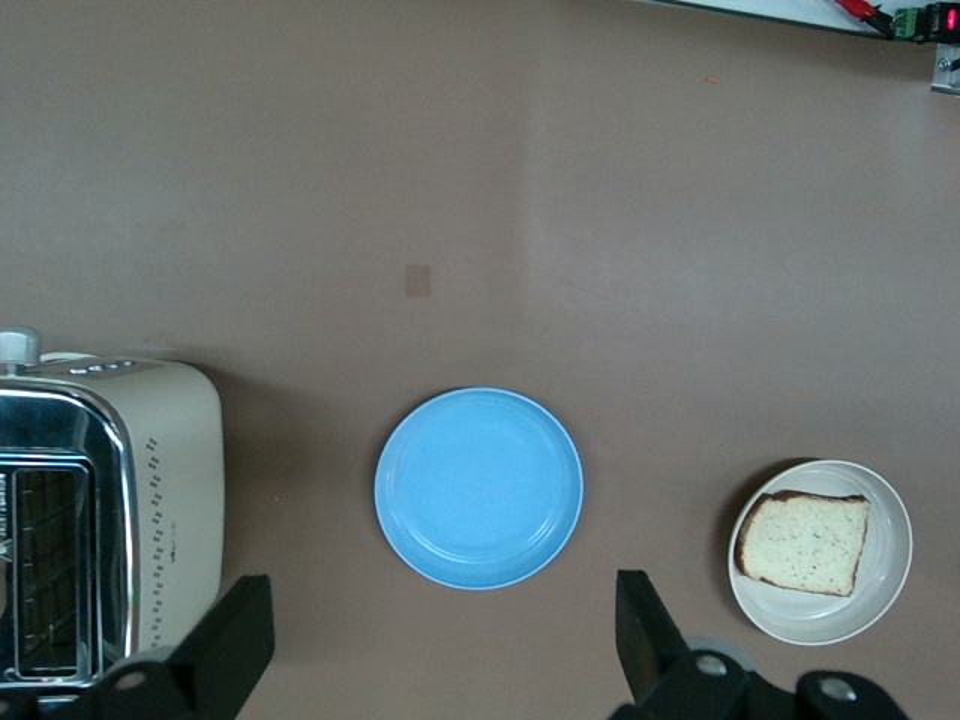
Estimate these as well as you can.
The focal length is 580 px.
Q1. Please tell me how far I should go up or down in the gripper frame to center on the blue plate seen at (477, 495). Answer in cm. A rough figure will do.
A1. Go 10 centimetres down.

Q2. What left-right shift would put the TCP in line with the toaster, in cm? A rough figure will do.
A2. Something like 23 centimetres left.

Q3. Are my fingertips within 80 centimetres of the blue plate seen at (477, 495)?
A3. Yes

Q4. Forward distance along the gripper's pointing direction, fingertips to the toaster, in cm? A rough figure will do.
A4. 20 centimetres from the fingertips.

